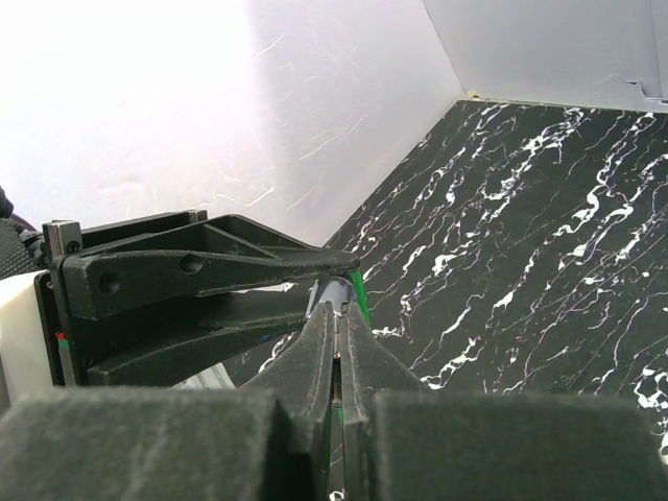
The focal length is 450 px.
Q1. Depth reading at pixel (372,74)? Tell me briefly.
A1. Estimated at 0.845 m.

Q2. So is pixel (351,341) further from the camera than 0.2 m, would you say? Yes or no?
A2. no

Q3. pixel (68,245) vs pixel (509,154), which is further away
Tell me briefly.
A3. Pixel (509,154), I'd say.

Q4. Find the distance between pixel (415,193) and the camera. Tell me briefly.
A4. Approximately 0.812 m.

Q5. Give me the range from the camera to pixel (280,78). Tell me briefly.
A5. Approximately 0.765 m.

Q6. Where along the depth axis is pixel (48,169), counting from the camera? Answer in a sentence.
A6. Its depth is about 0.646 m.

